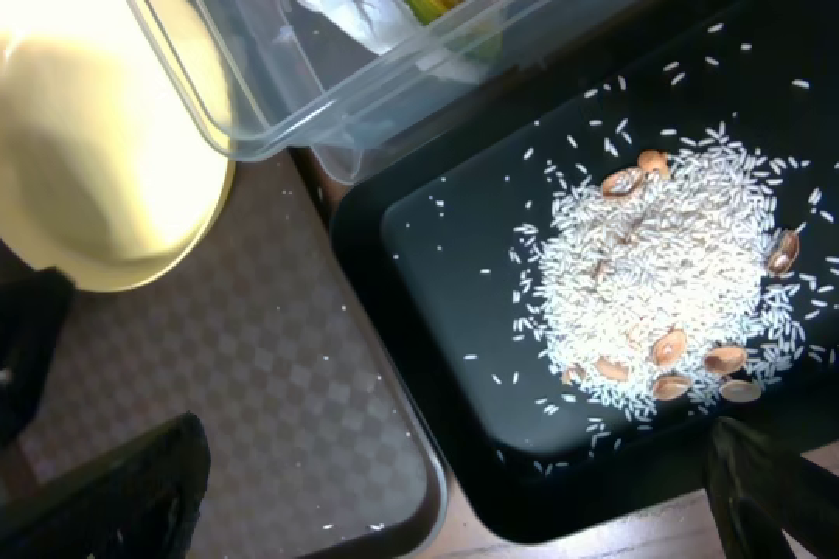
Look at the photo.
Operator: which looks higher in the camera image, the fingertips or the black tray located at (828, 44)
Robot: the black tray located at (828, 44)
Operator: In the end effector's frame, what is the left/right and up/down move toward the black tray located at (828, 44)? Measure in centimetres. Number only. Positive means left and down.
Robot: [-16.0, -7.3]
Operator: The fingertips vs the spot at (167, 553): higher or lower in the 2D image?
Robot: higher
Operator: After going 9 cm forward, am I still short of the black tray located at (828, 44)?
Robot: yep
